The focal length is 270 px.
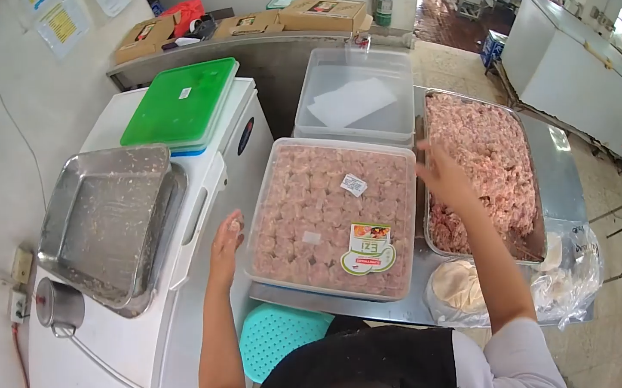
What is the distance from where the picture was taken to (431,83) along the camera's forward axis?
1891 mm

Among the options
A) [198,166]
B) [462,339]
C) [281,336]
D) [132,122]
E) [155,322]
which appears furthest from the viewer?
[281,336]

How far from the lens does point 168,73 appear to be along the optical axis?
26.87 inches

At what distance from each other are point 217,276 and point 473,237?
423 mm

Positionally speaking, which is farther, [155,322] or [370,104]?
[370,104]

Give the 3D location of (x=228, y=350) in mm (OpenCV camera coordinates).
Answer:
(-137, 251, 359)

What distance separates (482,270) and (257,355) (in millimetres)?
676

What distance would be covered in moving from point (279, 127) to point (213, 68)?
0.600 m

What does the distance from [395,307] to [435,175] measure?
0.975 feet

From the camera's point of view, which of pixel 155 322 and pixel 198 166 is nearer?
pixel 155 322

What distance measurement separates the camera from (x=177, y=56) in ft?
2.812

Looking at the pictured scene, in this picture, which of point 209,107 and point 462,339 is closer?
point 462,339

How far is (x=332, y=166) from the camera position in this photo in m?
0.526

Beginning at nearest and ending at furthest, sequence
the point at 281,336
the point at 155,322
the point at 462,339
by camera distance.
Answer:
the point at 462,339
the point at 155,322
the point at 281,336

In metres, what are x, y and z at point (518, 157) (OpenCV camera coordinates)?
(0.545, -0.111, 0.534)

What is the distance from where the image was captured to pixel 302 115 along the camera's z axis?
69.1 cm

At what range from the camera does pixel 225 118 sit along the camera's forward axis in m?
0.605

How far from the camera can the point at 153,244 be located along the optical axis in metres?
0.437

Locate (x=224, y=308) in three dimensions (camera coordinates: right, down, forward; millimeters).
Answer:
(-148, 192, 401)

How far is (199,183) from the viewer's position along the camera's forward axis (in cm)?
53.6

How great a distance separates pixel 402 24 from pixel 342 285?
2.324 m

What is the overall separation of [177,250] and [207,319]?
0.165 meters

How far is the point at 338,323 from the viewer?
0.721 meters
